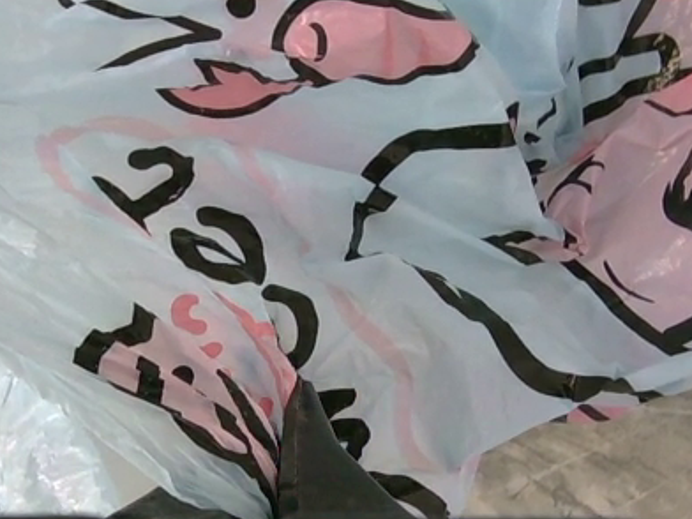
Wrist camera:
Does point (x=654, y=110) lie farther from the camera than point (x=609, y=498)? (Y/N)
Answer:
N.
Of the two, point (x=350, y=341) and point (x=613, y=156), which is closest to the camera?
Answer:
Point (x=350, y=341).
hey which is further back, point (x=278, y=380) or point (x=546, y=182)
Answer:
Point (x=546, y=182).
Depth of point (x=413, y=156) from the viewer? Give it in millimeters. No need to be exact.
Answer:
~174mm.
